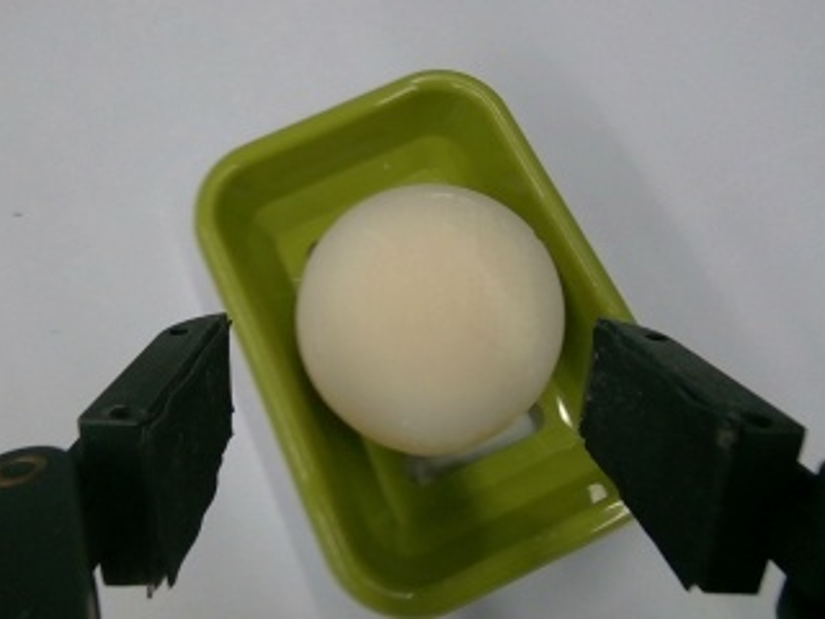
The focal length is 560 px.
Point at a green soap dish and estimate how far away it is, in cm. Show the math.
Location: (426, 542)
Opposite edges: (340, 107), (533, 569)
Apparent size = sqrt((533 - 340)^2 + (569 - 107)^2) = 501 px
True size ≈ 12.9 cm
Depth = focal length * true size / apparent size = 560 * 12.9 / 501 = 14.4 cm
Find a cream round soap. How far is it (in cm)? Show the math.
Location: (431, 315)
Opposite edges: (335, 223), (523, 411)
Apparent size = sqrt((523 - 335)^2 + (411 - 223)^2) = 266 px
True size ≈ 6.4 cm
Depth = focal length * true size / apparent size = 560 * 6.4 / 266 = 13.5 cm
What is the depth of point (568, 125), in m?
0.19
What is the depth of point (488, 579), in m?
0.13
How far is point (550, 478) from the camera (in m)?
0.15
